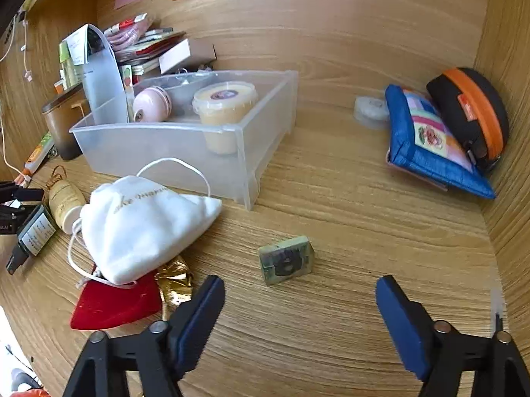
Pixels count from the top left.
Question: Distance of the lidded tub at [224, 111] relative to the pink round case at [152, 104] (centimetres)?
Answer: 16.6

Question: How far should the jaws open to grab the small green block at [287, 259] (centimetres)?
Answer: 3.7

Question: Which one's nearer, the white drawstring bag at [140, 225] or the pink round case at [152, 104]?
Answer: white drawstring bag

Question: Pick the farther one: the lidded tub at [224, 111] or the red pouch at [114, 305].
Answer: lidded tub

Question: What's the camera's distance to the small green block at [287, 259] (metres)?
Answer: 0.146

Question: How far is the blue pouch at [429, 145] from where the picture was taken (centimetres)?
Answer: 18.7

